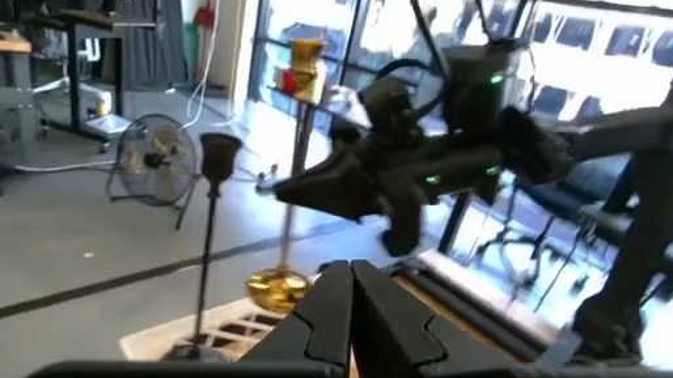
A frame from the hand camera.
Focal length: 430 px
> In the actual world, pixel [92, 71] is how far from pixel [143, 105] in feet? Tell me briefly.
The 3D distance between pixel [92, 71] and pixel [143, 105] comes to 1.9ft.
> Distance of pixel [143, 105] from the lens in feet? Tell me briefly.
Looking through the camera, pixel [143, 105] is about 13.8ft away.
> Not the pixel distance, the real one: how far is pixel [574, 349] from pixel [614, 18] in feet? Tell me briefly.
The 3D distance between pixel [574, 349] and pixel [614, 18] comes to 10.2ft.
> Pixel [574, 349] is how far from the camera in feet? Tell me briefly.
Pixel [574, 349] has a depth from the camera of 2.3ft.
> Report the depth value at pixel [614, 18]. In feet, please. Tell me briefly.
Along the camera's viewing axis, pixel [614, 18] is 9.9ft out.
